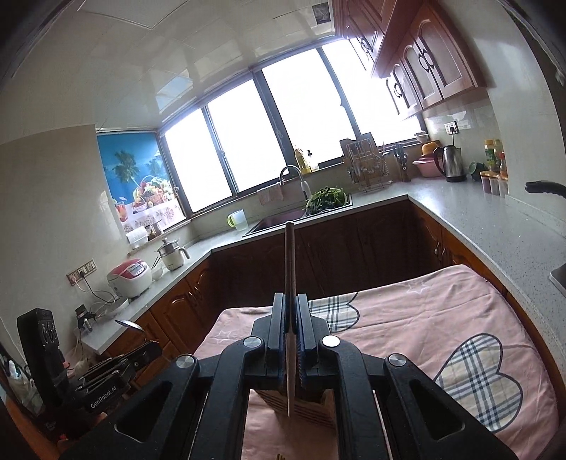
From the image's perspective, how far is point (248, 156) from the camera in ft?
6.698

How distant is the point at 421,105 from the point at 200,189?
2256 mm

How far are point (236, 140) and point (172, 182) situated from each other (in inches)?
36.77

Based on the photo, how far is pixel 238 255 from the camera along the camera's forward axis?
5.104 ft

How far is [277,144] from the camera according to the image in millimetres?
1925

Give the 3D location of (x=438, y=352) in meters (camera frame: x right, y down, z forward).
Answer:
(0.279, 0.204, 0.293)

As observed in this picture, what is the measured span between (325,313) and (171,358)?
1.020 meters

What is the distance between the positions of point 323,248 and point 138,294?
1230 millimetres

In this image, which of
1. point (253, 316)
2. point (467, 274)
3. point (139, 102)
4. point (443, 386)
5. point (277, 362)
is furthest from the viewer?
point (139, 102)

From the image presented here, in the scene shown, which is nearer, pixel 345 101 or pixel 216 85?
pixel 345 101

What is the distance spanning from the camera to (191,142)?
2098 mm

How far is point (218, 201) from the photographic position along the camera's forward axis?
2.262 metres

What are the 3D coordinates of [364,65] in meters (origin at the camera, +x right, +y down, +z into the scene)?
(0.615, -1.420, 1.228)

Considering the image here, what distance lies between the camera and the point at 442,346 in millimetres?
300

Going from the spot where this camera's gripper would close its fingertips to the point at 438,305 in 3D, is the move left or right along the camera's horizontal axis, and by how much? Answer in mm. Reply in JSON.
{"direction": "right", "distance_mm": 344}

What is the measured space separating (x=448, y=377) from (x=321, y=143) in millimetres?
1944

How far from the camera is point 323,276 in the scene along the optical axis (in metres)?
1.464

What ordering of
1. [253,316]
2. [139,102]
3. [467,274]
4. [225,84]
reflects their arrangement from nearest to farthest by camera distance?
[467,274] < [253,316] < [139,102] < [225,84]

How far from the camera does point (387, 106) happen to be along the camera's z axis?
151.2 cm

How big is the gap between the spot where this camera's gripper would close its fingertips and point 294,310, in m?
0.020

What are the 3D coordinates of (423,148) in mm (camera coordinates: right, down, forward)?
(1030, -713, 1299)

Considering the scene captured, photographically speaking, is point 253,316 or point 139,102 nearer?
point 253,316

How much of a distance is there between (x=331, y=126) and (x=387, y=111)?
54.5 centimetres

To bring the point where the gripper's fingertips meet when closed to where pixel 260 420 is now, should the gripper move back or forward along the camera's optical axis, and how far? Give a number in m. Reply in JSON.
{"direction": "forward", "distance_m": 0.171}

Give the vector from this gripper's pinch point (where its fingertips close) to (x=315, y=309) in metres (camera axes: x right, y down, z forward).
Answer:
(0.075, 0.149, 0.454)

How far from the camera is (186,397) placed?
0.169 ft

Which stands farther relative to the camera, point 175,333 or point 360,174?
point 360,174
